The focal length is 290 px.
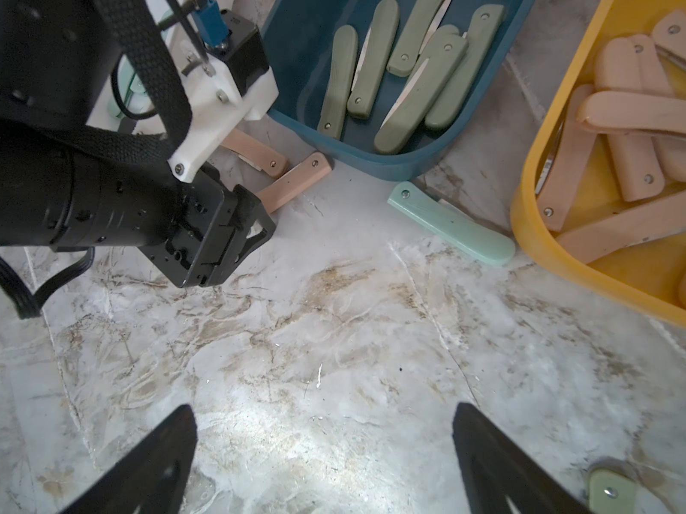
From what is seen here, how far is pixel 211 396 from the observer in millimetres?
260

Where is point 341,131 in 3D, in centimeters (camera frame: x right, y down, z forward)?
(-0.3, -10.2, 25.1)

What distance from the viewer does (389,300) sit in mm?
234

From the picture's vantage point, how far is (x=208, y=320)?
0.882ft

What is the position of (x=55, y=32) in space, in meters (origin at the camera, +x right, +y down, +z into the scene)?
(-0.086, -0.063, 0.081)

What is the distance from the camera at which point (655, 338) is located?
0.195m

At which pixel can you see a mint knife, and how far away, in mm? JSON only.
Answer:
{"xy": [450, 225], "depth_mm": 221}

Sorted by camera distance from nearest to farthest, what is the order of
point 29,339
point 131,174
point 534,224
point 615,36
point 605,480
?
point 131,174 → point 534,224 → point 605,480 → point 615,36 → point 29,339

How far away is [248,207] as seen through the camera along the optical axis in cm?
18.3

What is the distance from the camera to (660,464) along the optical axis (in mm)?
188

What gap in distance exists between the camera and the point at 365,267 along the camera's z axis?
0.241m

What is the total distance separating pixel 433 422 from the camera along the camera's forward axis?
0.713ft

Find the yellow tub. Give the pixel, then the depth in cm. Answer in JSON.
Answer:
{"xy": [528, 216], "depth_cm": 15.8}

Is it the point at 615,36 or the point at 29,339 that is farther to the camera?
the point at 29,339

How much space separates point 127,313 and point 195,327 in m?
0.088

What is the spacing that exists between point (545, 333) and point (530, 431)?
0.062 m

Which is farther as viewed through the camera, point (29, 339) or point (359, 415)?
point (29, 339)

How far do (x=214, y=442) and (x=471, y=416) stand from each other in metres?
0.252
